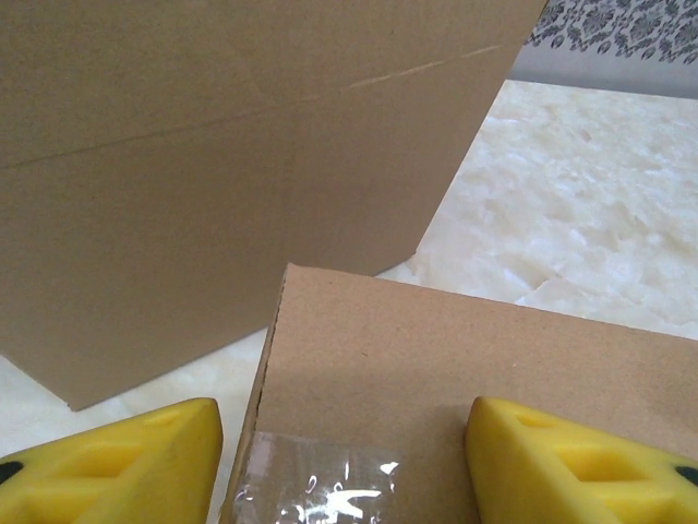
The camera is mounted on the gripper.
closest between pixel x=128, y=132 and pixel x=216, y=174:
pixel x=128, y=132
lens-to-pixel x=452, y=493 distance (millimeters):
83
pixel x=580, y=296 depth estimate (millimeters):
330
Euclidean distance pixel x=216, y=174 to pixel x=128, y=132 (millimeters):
33
